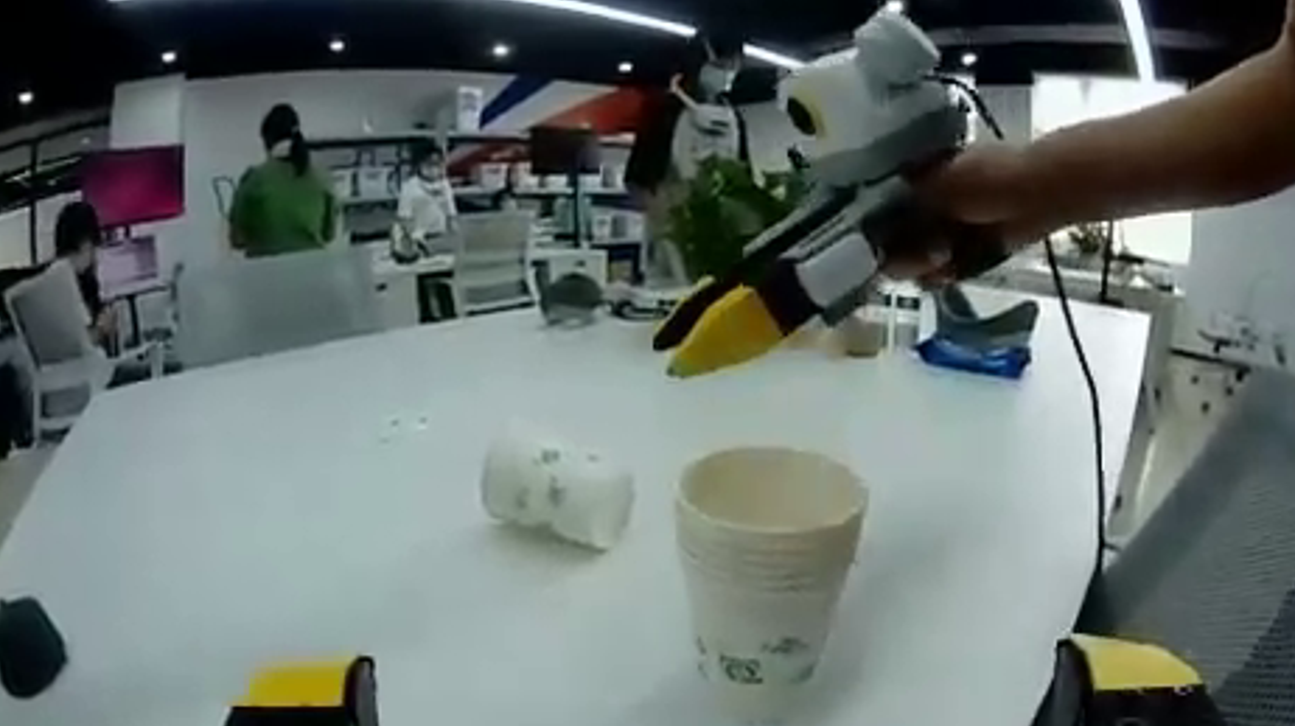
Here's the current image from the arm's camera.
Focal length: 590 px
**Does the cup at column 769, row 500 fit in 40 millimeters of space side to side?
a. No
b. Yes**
a

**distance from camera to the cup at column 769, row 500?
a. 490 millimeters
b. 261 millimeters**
b

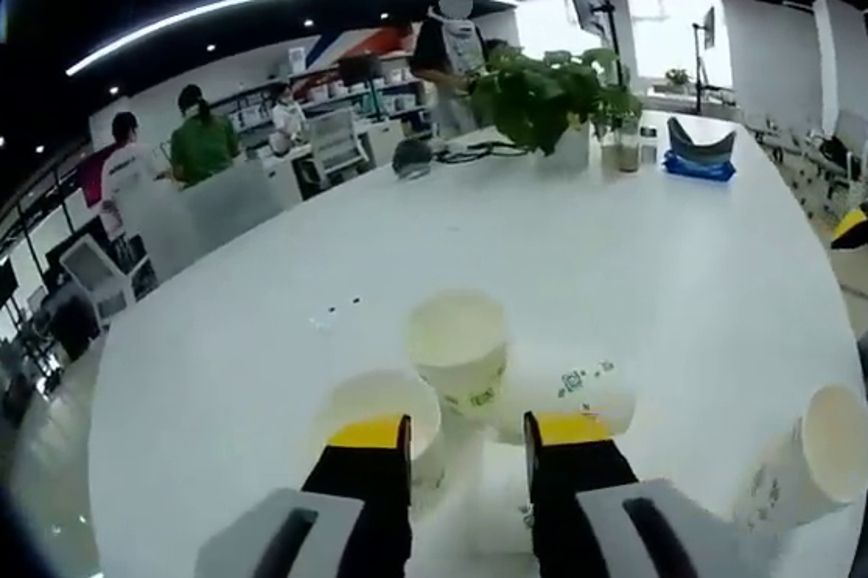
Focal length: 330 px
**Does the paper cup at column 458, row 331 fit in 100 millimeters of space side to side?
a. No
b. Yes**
b

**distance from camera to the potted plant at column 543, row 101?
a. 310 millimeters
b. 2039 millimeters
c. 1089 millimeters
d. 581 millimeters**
d

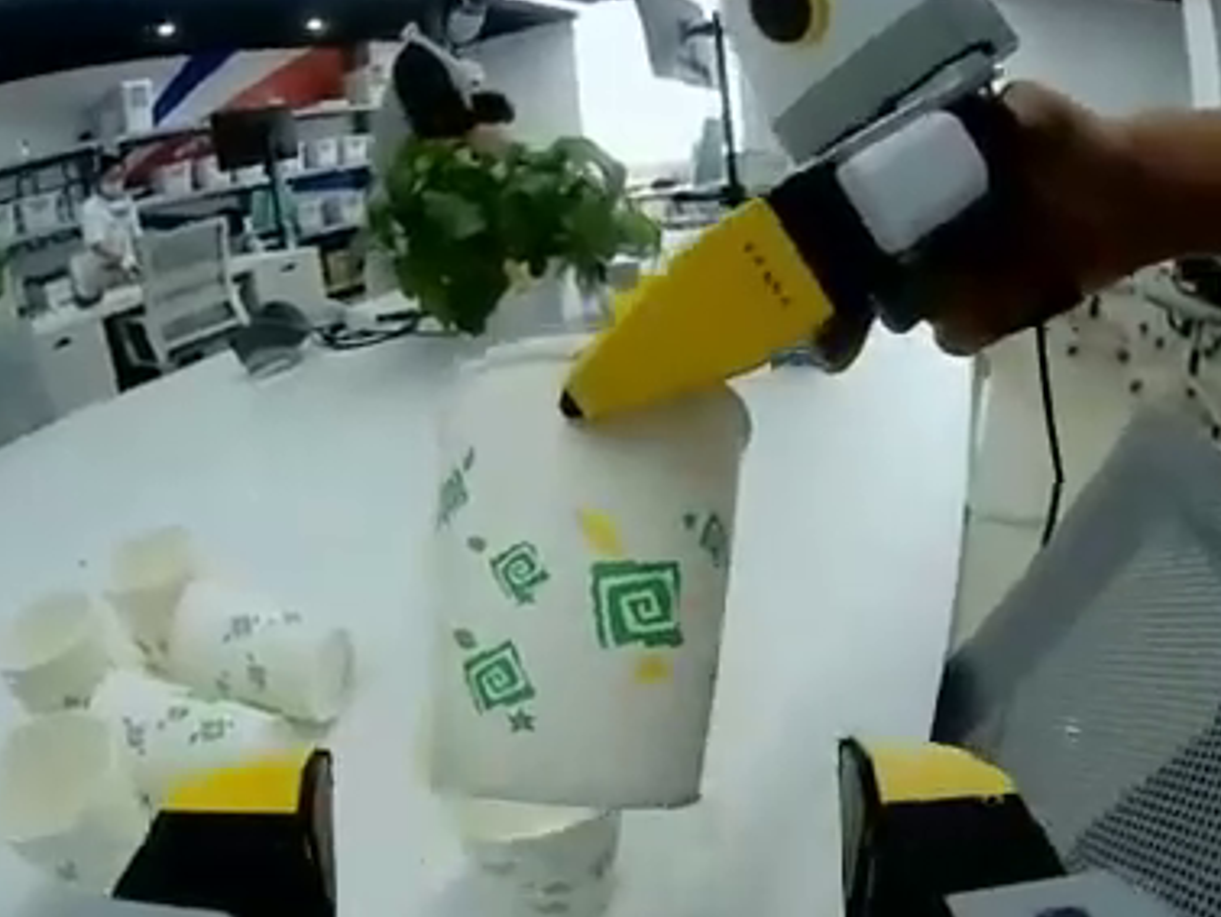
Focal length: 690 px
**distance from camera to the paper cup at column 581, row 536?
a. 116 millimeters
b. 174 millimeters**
a

